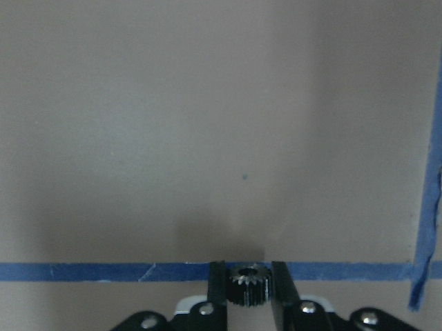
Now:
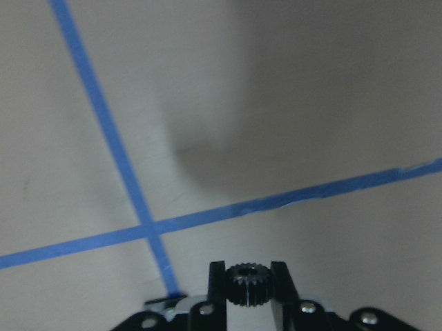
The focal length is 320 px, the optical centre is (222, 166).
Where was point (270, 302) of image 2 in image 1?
on the gripper
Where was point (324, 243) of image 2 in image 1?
out of view
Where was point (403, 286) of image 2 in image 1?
out of view
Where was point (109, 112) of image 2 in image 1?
out of view
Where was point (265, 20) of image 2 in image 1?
out of view
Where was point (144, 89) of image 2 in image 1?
out of view
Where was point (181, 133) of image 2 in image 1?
out of view
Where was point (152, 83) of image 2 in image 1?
out of view
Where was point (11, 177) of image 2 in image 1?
out of view
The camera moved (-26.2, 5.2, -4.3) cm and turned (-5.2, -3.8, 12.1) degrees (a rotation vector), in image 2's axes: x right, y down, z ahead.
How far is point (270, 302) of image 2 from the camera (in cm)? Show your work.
Match in image 1: it moves with the camera, so can't triangulate
Depth by eye ≈ 11.8 cm
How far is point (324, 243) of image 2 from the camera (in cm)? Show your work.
Match in image 1: out of view, so can't triangulate
Depth by eye ≈ 22.9 cm
